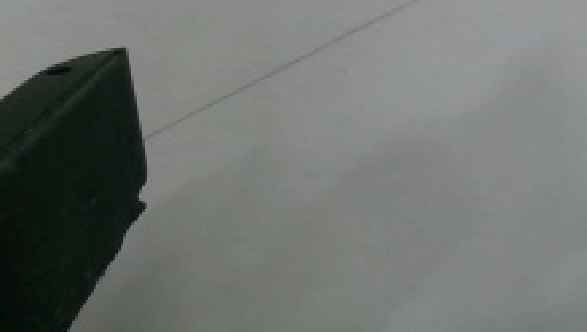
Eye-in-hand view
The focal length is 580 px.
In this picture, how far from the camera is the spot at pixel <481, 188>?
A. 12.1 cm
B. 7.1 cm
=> A. 12.1 cm
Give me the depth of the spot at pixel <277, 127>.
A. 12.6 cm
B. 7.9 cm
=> A. 12.6 cm
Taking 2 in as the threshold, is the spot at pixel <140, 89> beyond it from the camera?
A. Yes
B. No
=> A. Yes
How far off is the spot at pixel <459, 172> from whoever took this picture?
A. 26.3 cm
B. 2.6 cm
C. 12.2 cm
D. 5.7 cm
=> C. 12.2 cm
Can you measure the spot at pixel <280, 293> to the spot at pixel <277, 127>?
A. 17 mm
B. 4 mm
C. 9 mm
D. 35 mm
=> D. 35 mm
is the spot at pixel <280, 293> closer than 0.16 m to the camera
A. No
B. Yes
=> B. Yes
